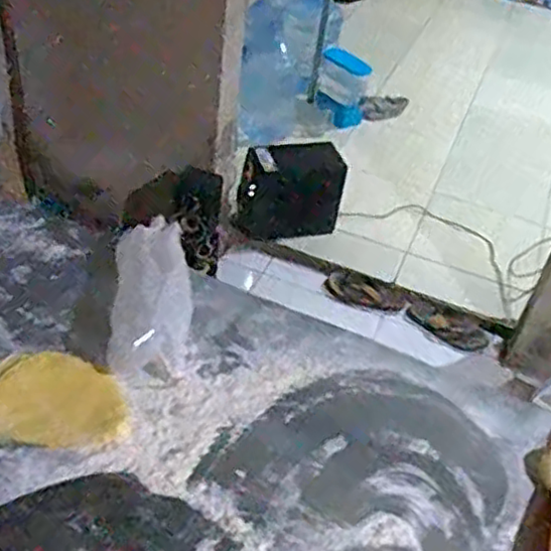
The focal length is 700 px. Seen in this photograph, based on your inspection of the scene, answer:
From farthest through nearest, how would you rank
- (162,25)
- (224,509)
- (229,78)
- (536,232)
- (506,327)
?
1. (536,232)
2. (506,327)
3. (229,78)
4. (162,25)
5. (224,509)

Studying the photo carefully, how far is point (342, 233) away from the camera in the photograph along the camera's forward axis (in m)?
2.434

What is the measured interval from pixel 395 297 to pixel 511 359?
0.391 meters

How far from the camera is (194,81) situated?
1.681m

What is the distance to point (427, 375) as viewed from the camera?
0.777 m

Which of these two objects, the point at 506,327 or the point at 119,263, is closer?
the point at 119,263

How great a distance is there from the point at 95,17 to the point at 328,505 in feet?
2.823

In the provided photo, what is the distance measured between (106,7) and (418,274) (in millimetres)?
1480

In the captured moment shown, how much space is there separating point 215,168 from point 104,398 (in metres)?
1.414

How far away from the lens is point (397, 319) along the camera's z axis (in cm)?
216.1

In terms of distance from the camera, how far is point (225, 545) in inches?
23.80

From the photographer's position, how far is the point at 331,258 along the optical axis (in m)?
2.352

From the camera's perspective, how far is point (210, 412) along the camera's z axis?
707mm

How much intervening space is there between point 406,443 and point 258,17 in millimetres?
2355

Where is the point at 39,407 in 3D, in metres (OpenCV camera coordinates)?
(-0.231, 0.129, 0.669)

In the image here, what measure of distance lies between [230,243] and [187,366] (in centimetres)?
162.3

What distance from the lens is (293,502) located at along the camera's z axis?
2.131 ft

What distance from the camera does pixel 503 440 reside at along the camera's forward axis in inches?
28.73

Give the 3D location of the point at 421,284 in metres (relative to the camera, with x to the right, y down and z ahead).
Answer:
(0.470, 0.028, 2.296)

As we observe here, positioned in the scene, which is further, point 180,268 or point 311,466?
point 180,268

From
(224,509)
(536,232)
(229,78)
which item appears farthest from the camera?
(536,232)

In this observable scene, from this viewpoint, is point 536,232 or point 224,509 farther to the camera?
point 536,232

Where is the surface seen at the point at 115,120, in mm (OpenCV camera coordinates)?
(-327, -316, 1389)
